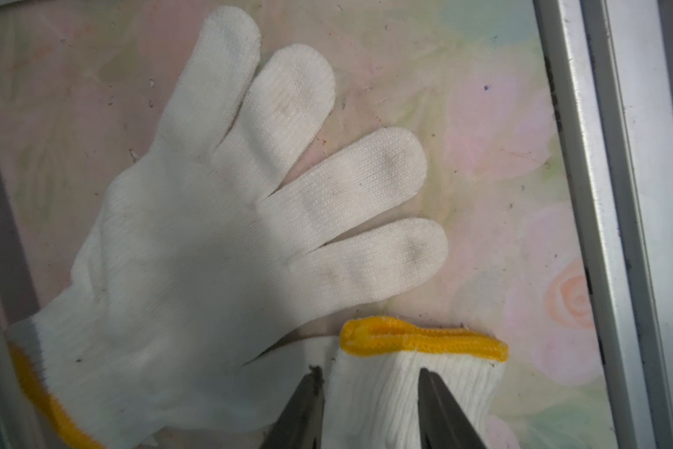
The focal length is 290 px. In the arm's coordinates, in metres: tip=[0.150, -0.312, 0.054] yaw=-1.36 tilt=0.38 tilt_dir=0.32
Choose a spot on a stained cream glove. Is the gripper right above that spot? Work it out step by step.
Stained cream glove: at (208, 265)
Spot straight below the gripper: (372, 341)
Gap right in the picture ≈ -0.070 m
Gap up in the picture ≈ 0.025 m
Picture right, in the arm's axes = (cos(yaw), sin(yaw)) = (cos(-1.36), sin(-1.36)) = (0.209, -0.978)
Picture up, in the arm's axes = (-sin(yaw), cos(yaw)) = (0.978, 0.209)
Move = gap right × picture right + gap up × picture up = -0.070 × (0.209, -0.978) + 0.025 × (0.978, 0.209) = (0.010, 0.074) m
New position = tip + move = (0.150, -0.312) + (0.010, 0.074) = (0.160, -0.238) m
Distance to move = √(0.010² + 0.074²) = 0.075 m
Lined up (within 0.02 m)? 0.075 ≥ 0.02, so no
